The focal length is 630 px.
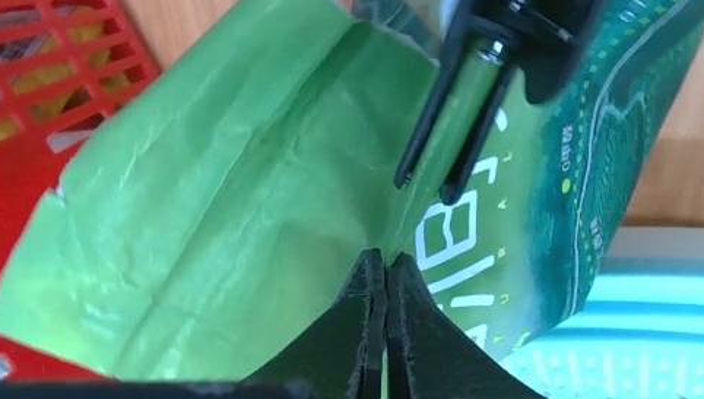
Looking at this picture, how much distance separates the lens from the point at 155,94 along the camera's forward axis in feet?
0.513

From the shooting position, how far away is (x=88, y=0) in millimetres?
346

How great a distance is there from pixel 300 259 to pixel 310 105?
39 mm

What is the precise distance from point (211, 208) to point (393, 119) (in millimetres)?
51

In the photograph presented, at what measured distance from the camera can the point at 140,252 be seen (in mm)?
159

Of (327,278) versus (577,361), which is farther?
(577,361)

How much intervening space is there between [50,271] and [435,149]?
9.9 cm

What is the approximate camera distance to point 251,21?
0.525 feet

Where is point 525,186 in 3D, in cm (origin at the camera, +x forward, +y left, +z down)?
(16.8, -4.7, -0.4)

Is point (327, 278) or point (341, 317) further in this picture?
point (327, 278)

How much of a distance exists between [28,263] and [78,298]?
0.048 feet

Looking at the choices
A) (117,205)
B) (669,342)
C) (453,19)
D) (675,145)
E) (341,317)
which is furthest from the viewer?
(675,145)

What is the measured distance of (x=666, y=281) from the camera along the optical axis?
0.795 ft

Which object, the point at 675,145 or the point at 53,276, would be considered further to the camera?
the point at 675,145

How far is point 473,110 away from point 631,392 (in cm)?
18.1

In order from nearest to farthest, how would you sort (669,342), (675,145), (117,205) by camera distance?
(117,205) → (669,342) → (675,145)

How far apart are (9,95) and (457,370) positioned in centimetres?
26.5

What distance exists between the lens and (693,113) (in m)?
0.296

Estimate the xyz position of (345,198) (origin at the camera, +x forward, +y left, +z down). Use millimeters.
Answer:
(158, 1, 0)

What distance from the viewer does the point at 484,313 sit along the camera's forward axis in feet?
0.594

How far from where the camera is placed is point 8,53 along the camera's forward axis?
0.291 meters

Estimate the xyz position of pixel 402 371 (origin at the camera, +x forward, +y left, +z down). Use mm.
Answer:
(81, -7, 22)

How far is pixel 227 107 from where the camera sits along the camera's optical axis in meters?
0.158
